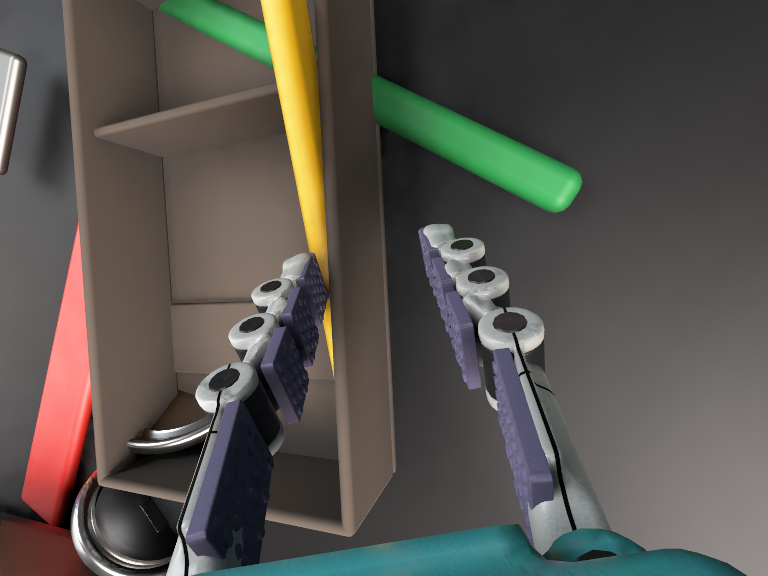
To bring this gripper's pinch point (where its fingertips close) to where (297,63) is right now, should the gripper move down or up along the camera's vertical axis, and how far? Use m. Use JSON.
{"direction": "up", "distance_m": 0.085}

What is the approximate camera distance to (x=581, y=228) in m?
0.19

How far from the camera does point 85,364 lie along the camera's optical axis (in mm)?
297

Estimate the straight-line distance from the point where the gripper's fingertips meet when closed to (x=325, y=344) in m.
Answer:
0.09

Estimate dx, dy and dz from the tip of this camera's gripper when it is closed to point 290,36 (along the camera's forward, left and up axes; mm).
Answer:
(-3, 31, 93)

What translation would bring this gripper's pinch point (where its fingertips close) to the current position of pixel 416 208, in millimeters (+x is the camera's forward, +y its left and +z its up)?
(65, -22, 42)

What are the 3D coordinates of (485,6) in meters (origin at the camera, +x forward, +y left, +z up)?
(0.197, -0.051, 0.142)

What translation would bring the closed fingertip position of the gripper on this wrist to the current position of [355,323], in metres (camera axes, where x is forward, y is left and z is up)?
(0.026, 0.008, -0.017)

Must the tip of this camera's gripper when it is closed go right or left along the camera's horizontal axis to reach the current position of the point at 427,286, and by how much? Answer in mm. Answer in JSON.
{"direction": "right", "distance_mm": 28}

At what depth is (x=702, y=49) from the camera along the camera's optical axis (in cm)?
16.8

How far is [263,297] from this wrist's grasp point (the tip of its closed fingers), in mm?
40

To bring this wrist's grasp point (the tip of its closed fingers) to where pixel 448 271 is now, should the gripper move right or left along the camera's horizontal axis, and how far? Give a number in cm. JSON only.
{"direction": "right", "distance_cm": 2.4}

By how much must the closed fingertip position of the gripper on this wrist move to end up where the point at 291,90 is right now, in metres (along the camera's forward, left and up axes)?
(0.001, 0.031, 0.075)

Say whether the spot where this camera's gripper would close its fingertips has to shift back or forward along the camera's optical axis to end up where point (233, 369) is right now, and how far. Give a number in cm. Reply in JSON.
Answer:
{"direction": "back", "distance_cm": 5.0}

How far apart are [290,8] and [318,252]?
9.2 centimetres

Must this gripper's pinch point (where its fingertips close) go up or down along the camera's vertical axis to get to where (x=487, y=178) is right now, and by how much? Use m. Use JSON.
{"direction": "up", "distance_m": 0.053}

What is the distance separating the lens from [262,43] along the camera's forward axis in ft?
0.74

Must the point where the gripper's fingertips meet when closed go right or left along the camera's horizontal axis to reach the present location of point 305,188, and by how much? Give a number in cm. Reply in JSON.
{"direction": "left", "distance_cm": 2.8}
